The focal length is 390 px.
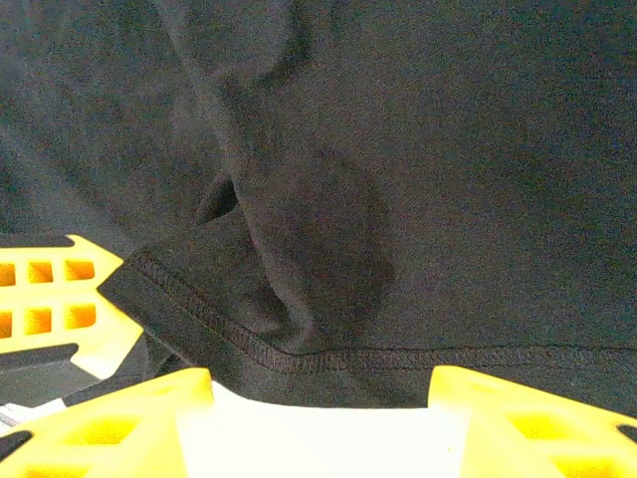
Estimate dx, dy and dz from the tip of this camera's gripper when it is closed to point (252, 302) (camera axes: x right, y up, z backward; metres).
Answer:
(-0.027, 0.010, -0.068)

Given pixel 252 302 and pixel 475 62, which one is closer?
pixel 475 62

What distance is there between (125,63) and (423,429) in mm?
256

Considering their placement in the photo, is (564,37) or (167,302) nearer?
(564,37)

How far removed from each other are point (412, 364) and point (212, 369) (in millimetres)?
76

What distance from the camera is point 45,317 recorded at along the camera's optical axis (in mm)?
136

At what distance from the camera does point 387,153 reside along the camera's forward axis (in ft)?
0.506

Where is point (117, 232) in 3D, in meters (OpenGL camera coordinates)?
(-0.132, 0.005, -0.261)

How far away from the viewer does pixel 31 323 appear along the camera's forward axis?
132 mm

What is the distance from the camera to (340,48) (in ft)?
0.521

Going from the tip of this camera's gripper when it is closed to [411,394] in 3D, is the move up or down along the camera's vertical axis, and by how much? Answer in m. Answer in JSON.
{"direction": "down", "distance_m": 0.024}

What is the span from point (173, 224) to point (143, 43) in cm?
10.6

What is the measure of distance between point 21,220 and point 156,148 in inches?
7.85

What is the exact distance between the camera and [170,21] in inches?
7.91

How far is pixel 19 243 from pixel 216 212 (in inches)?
3.30

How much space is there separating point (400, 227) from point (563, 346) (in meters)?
0.069

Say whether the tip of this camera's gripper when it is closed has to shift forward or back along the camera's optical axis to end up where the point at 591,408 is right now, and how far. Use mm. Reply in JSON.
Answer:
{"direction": "back", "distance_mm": 24}

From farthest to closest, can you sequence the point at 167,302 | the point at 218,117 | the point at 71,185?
the point at 71,185, the point at 218,117, the point at 167,302

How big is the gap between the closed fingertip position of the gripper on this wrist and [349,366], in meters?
0.064

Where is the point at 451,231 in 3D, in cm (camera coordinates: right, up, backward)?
(5.1, 0.3, -14.5)

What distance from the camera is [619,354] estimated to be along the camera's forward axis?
12.2cm

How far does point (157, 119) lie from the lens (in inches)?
8.88

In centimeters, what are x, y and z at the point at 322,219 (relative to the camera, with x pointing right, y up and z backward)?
(0.4, 0.9, -17.0)

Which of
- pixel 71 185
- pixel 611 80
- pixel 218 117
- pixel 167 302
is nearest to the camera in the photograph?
pixel 611 80

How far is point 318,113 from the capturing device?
168 millimetres

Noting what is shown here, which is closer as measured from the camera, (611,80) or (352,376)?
(611,80)

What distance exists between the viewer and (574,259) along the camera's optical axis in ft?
0.412
